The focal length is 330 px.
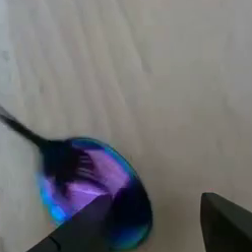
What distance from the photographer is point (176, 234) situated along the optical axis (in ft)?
0.379

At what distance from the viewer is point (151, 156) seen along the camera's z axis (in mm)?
121

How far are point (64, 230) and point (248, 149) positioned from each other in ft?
0.252

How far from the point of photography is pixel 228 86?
125mm

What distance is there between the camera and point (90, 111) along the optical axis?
0.402ft

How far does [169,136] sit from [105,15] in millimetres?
52

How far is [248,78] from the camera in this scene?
0.413ft

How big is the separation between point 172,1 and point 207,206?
80mm

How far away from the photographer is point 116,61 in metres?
0.126

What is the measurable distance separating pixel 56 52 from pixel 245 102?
0.074 m

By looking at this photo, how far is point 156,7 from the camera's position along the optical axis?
0.130 metres

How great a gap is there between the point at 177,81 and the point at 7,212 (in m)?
0.078

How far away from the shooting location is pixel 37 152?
11.9 cm

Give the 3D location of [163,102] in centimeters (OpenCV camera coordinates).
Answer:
(1.4, -0.9, 12.4)

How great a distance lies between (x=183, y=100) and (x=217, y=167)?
2.8cm

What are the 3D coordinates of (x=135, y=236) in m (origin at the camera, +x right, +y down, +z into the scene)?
(0.003, 0.038, 0.111)

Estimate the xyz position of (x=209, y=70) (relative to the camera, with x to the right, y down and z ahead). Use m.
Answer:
(0.032, -0.021, 0.126)

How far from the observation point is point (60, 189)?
11.4cm
